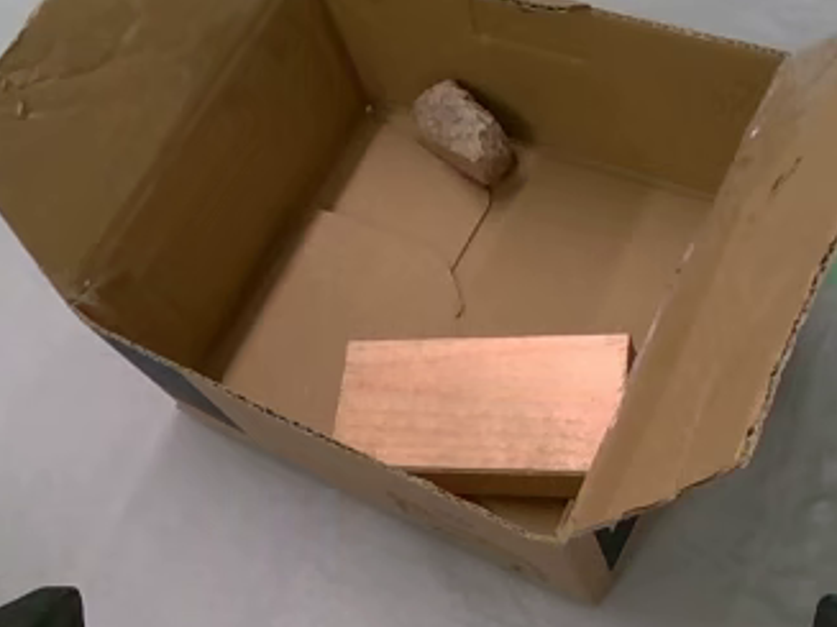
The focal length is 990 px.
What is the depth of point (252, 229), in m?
0.51
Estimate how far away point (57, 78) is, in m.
0.40
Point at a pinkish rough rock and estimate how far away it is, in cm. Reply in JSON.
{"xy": [456, 126], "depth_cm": 48.3}
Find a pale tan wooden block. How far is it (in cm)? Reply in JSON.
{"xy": [485, 415], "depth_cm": 41.5}
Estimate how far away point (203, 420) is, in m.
0.50
